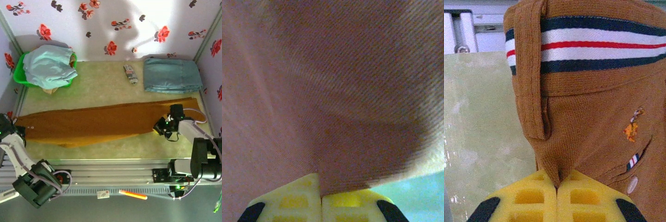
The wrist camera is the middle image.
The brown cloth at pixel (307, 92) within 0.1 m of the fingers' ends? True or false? True.
